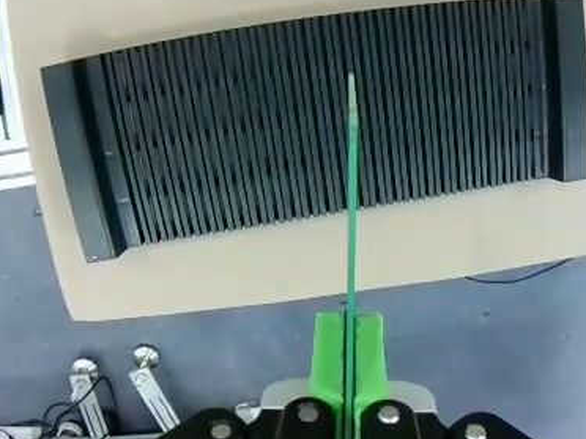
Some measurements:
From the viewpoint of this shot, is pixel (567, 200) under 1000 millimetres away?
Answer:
Yep
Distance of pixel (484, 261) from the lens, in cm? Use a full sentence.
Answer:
The estimated depth of pixel (484, 261) from the camera is 56.7 centimetres.
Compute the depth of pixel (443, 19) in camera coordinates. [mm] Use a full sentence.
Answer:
Pixel (443, 19) lies at roughly 464 millimetres from the camera.
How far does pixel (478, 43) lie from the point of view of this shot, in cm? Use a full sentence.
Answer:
From where the picture was taken, pixel (478, 43) is about 47.1 centimetres away.
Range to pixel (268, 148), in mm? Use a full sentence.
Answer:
Pixel (268, 148) sits 493 millimetres from the camera.
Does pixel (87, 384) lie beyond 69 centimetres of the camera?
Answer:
Yep
